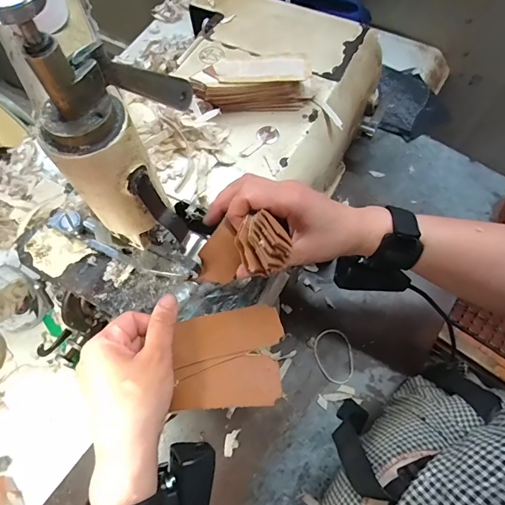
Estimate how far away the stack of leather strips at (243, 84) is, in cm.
40.3
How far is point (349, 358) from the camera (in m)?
0.436
